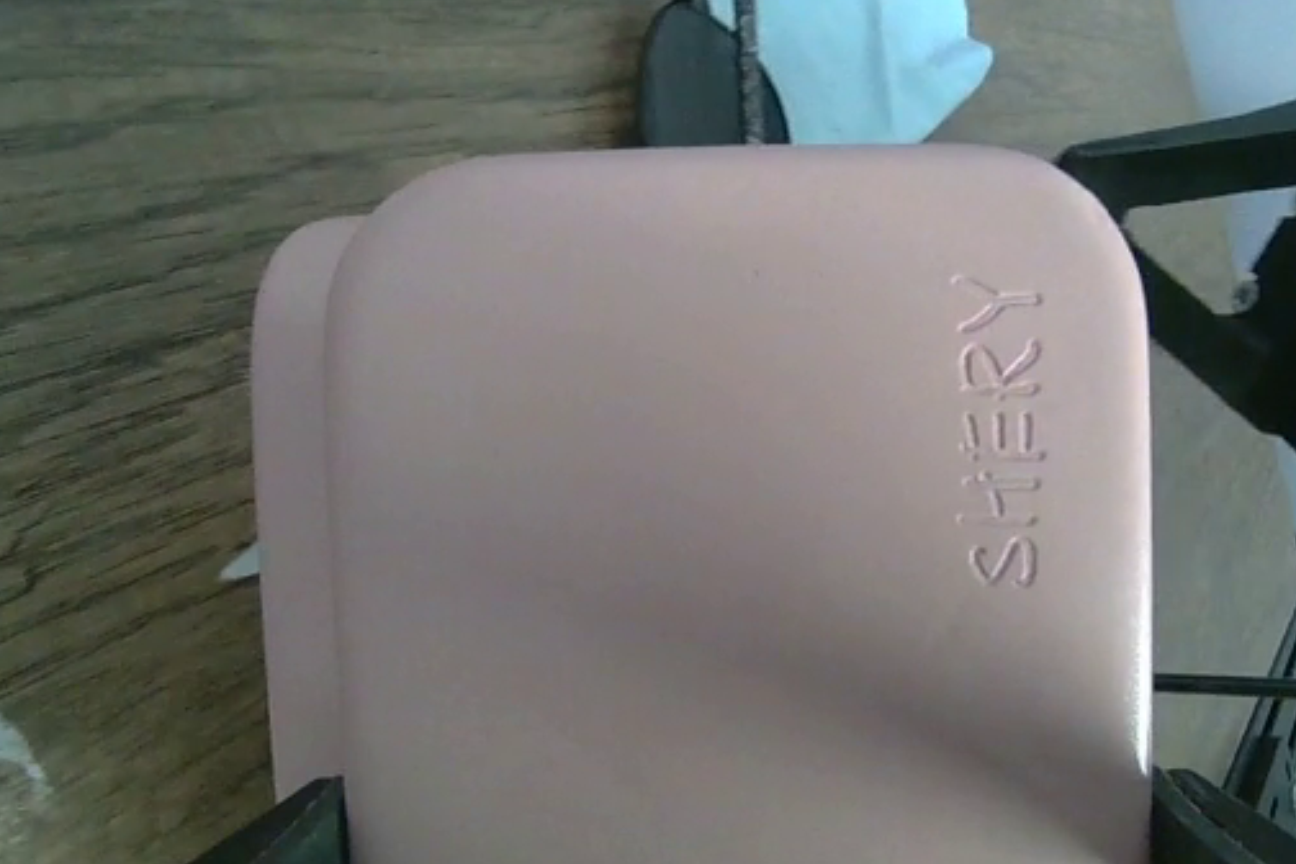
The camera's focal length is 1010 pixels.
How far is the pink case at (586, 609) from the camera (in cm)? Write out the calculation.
Actual span: about 7.1 cm
Edges: (266, 609), (1148, 609)
Span in pixels = 1148 - 266 = 882 px
Distance = focal length * actual span / span in pixels = 1010 * 7.1 / 882 = 8.1 cm
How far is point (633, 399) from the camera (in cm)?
7.6
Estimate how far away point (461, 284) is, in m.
0.075
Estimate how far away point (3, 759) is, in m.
0.121
